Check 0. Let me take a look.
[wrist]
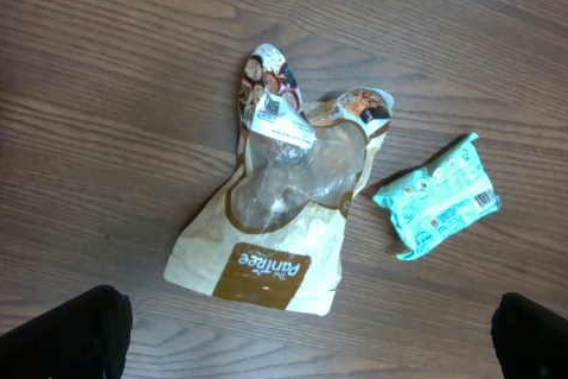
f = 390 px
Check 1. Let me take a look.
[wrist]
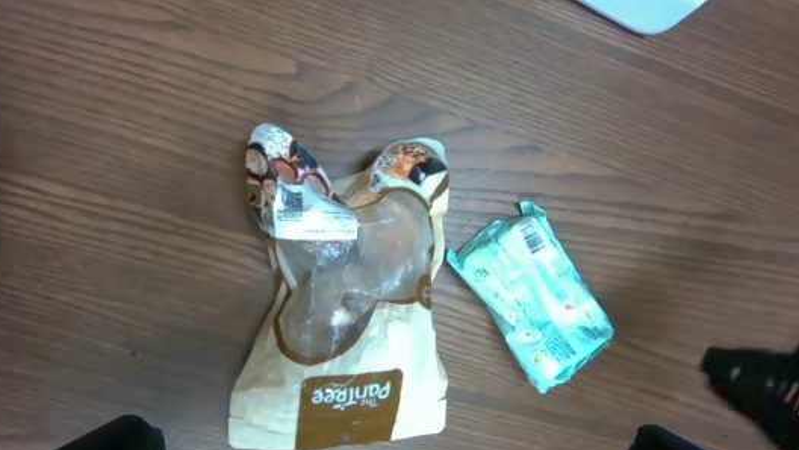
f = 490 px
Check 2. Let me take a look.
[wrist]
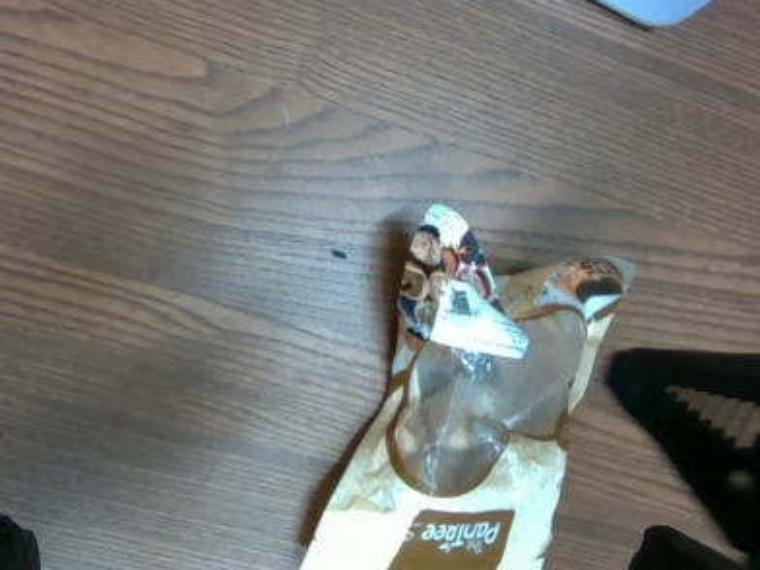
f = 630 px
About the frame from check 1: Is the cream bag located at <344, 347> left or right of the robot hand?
left

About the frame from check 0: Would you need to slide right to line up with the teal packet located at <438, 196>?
yep

